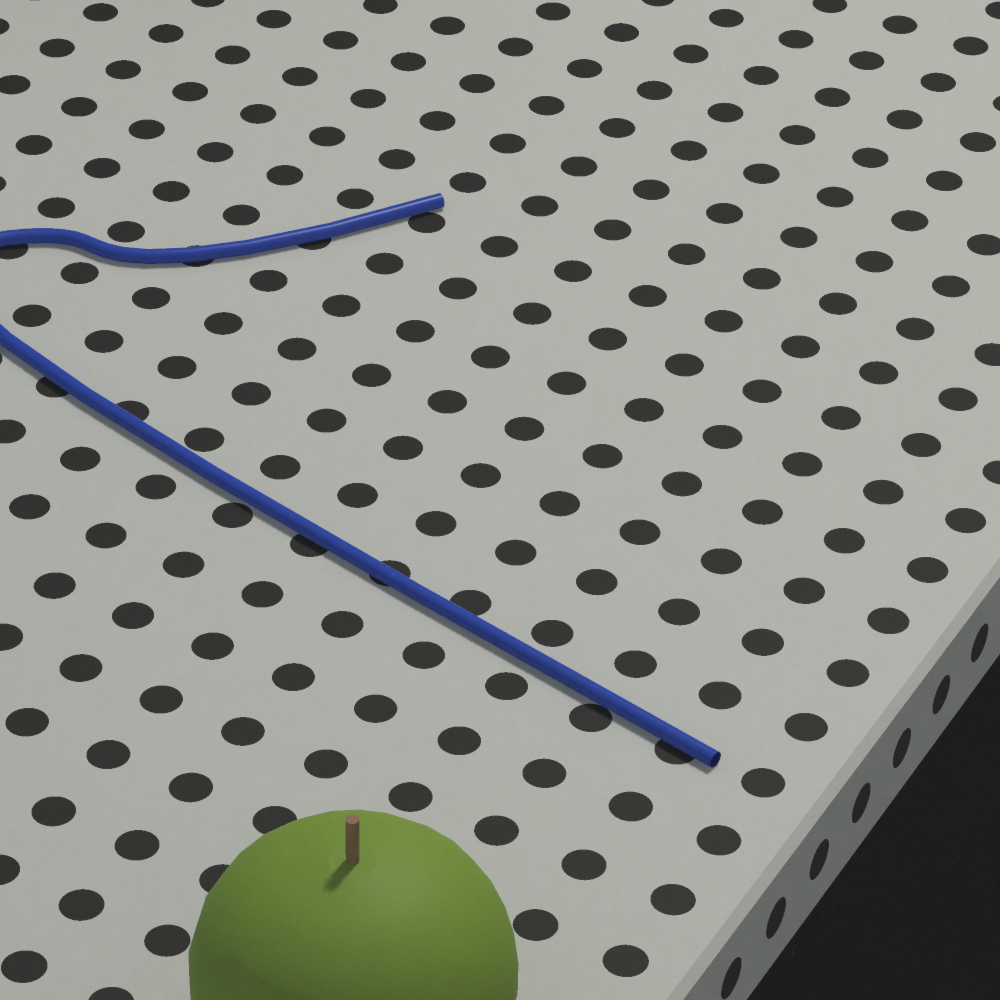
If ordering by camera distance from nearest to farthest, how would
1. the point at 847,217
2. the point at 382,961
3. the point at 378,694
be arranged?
1. the point at 382,961
2. the point at 378,694
3. the point at 847,217

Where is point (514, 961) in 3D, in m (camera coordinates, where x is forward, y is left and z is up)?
(0.794, -0.003, -0.085)

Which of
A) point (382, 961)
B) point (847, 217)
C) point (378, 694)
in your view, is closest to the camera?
point (382, 961)

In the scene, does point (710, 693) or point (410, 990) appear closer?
point (410, 990)

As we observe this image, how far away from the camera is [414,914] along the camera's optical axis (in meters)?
0.776

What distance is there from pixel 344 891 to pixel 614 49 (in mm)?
382

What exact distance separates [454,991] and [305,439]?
0.226m

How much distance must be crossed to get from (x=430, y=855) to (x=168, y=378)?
23.3 centimetres

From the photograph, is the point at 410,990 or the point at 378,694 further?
the point at 378,694

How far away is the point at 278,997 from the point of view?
2.531 feet

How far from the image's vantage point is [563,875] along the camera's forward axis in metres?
0.862

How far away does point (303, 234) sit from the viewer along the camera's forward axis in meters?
1.032

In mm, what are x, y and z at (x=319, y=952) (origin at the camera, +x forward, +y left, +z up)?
(770, 32, -81)

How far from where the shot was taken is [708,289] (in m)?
1.022

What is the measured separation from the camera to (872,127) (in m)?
1.079

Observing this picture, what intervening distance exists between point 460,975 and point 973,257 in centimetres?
31.9

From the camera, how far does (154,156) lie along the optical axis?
1063 millimetres

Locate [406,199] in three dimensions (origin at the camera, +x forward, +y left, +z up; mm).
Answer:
(1050, 23, 73)

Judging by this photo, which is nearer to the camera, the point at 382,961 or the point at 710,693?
the point at 382,961

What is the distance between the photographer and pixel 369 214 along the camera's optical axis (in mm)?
1038

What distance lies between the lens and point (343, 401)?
3.232 feet

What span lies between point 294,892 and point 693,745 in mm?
137

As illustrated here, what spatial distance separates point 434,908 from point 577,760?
11.6 centimetres
